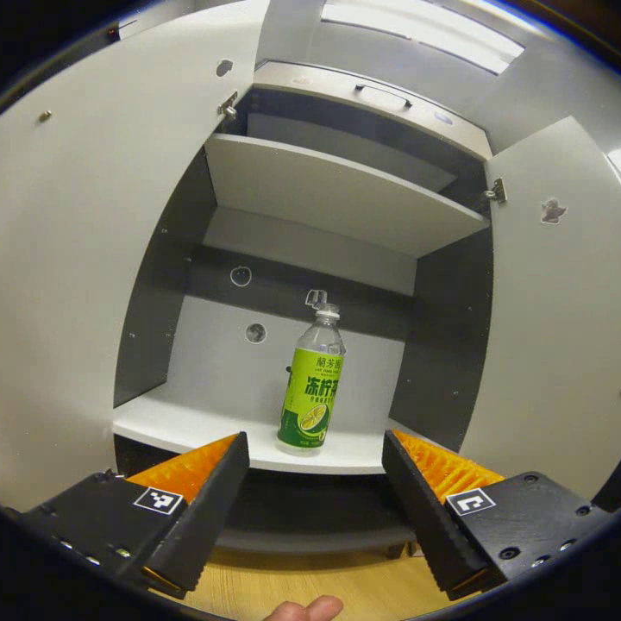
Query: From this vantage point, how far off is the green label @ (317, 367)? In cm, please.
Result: 29.9 cm
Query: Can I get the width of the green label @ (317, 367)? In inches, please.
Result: 2.1 in
